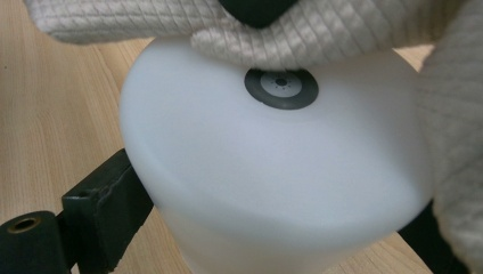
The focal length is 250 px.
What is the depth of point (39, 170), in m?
0.175
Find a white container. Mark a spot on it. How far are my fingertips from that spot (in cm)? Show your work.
Where the fingertips would meet: at (260, 155), depth ≈ 11.2 cm
White container: at (280, 186), depth ≈ 5.1 cm
Ahead = object depth - fingertip depth = 5.1 - 11.2 = -6.1 cm
Right of the fingertips ≈ -0.1 cm
Down from the fingertips ≈ 0.2 cm
Straight-line distance = √(ahead² + right² + down²) = √((-6.1)² + (-0.1)² + 0.2²) = 6.1 cm
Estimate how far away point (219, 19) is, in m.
0.069
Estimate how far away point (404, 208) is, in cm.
5.1
